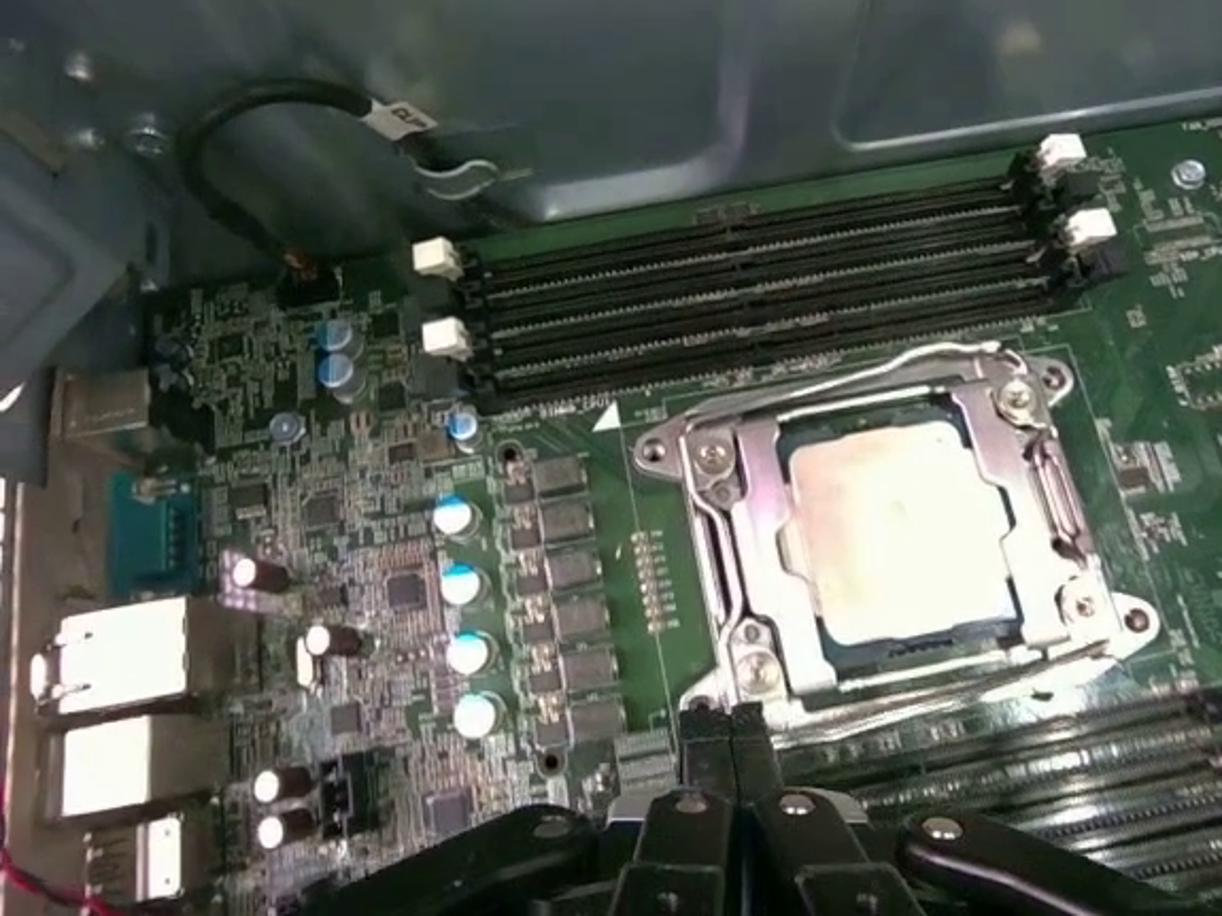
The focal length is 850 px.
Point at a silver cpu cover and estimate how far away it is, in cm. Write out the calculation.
Position in the image: (900, 560)
Opposite edges: (704, 582), (1077, 498)
Span in pixels = √((1077 - 704)² + (582 - 498)²) = 382 px
Actual span ≈ 8.3 cm
Distance = focal length · actual span / span in pixels = 850 · 8.3 / 382 = 18.5 cm
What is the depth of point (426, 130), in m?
0.175
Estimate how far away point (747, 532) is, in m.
0.179
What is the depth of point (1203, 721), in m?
0.169
